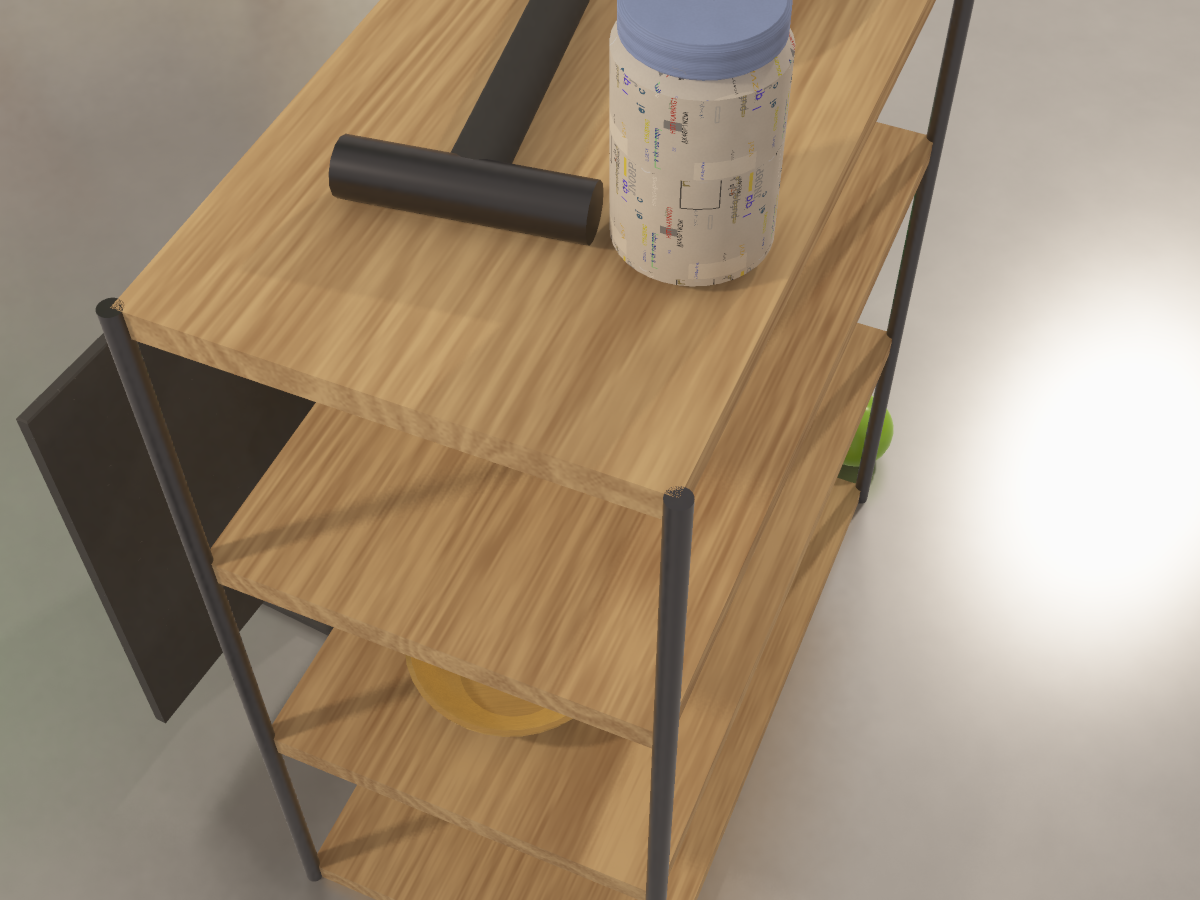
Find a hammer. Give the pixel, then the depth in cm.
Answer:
(485, 149), 62.9 cm

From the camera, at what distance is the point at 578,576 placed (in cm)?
73.6

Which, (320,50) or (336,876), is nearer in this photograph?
(336,876)

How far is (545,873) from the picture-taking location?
1.010 metres

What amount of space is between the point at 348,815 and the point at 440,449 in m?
0.363

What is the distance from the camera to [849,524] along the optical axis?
1.207 metres

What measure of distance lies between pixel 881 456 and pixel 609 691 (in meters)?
0.585

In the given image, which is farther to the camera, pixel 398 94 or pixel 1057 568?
pixel 1057 568

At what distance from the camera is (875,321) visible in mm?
1346

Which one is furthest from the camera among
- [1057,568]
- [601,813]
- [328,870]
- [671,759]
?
[1057,568]

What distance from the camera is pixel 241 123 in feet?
4.995

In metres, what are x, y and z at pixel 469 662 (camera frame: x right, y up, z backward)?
(-0.060, -0.098, -0.706)

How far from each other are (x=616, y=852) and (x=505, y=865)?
0.202m

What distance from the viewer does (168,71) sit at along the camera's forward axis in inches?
62.03

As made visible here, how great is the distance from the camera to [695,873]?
1009 millimetres

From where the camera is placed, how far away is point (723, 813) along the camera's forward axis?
3.399 ft

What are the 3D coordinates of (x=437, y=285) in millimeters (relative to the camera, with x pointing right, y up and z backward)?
(-65, 66, -614)

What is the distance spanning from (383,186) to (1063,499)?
0.767 m
